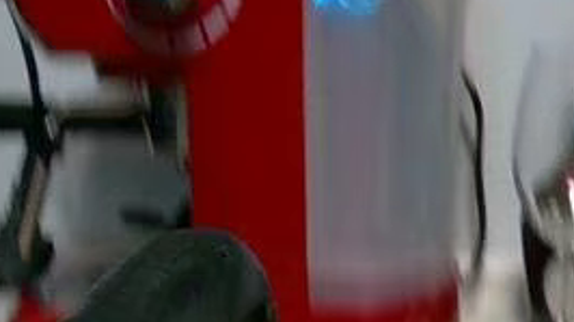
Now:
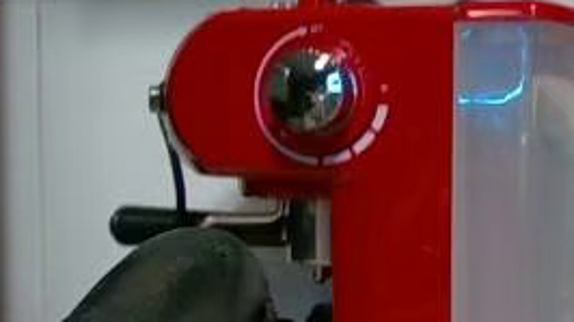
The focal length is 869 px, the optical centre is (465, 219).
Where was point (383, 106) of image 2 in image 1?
out of view
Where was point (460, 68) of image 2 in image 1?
out of view
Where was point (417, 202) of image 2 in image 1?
[272, 87]
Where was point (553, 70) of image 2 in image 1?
out of view
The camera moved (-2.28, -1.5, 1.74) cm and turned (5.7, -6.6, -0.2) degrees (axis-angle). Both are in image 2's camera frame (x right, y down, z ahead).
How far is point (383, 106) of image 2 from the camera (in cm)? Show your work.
Match in image 1: out of view, so can't triangulate
Depth ≈ 45.1 cm
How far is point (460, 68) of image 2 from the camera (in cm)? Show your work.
Match in image 1: out of view, so can't triangulate
Depth ≈ 44.4 cm
